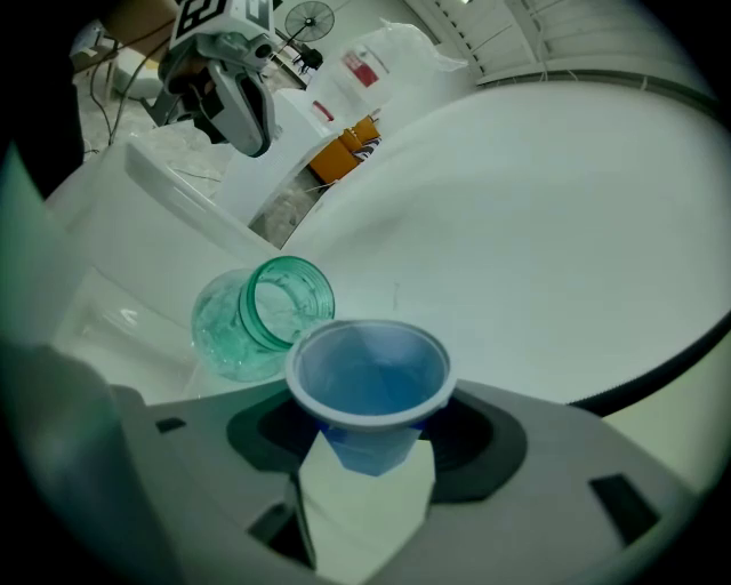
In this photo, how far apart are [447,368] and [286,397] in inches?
2.75

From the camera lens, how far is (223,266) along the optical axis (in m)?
0.256

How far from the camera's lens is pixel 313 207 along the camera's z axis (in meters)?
1.380

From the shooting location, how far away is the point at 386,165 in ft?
2.401

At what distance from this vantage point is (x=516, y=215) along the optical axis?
16.2cm

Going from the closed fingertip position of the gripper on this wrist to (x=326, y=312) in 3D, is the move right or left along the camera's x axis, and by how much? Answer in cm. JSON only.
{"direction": "left", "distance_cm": 2.7}

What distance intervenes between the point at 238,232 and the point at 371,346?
339 millimetres

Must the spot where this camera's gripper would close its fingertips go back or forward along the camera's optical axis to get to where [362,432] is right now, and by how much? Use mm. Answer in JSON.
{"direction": "back", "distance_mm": 56}

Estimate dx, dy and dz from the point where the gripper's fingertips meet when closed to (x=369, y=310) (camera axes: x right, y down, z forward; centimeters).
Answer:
(0.7, -2.5, 12.1)

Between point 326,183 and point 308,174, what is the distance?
0.203 metres

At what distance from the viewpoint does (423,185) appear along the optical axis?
355 mm

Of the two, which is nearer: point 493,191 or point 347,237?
point 493,191

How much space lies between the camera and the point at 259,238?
0.307 meters

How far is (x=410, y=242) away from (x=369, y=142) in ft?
7.919

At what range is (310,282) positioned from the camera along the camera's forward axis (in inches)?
5.07

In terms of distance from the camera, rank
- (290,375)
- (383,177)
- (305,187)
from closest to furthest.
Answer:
(290,375) < (383,177) < (305,187)

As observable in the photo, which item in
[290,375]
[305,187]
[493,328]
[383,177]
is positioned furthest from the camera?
[305,187]

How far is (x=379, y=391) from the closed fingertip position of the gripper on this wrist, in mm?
20

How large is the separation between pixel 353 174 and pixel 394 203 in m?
1.112

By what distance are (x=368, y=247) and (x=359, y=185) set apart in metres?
0.624

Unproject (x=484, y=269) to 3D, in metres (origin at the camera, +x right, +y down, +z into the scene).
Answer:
(0.118, -0.021, 0.157)

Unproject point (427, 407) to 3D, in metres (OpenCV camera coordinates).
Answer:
(0.020, 0.041, 0.051)

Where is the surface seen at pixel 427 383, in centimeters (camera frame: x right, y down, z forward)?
(3.2, 5.2, 8.5)

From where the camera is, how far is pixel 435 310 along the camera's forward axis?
0.168m

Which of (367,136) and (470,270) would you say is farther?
(367,136)

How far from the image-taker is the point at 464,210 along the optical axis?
8.85 inches
